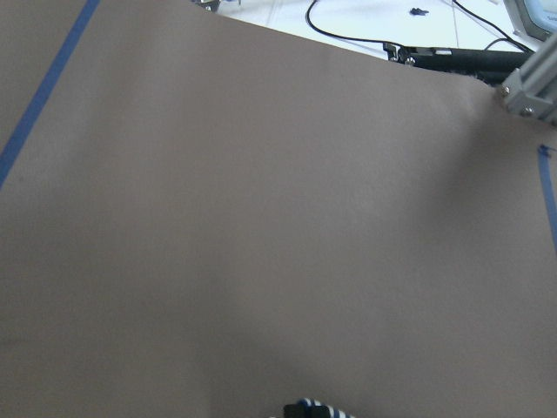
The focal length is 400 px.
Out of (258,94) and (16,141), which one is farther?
(258,94)

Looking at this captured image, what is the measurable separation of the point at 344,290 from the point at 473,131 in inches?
7.82

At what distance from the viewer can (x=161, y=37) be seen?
1.080 feet

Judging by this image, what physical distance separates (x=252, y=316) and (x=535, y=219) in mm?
242

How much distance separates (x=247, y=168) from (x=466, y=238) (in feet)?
0.557

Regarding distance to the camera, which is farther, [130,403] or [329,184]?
[329,184]

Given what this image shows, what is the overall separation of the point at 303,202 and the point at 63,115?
6.99 inches

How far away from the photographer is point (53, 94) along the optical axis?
286 millimetres

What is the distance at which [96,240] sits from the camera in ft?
0.809

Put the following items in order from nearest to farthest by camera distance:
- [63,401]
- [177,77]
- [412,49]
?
[63,401], [177,77], [412,49]

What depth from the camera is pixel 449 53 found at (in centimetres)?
46.4

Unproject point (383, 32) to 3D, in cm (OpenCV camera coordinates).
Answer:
(14.5, -24.9, 56.4)

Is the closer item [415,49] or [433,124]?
[433,124]

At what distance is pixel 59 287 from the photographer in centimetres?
23.1

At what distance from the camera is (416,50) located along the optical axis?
46.3cm

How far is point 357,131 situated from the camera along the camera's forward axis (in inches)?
12.87

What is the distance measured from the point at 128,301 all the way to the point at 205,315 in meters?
0.045

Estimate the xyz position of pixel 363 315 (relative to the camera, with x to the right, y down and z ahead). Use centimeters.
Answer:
(5.3, 6.6, 25.5)

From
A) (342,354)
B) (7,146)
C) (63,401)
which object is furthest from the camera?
(7,146)

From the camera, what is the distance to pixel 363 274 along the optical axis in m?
0.270

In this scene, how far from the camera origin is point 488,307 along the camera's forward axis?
0.909ft

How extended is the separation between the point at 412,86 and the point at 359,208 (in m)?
0.143

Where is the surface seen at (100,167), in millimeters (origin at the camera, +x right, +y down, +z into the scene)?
(-118, -29, 268)
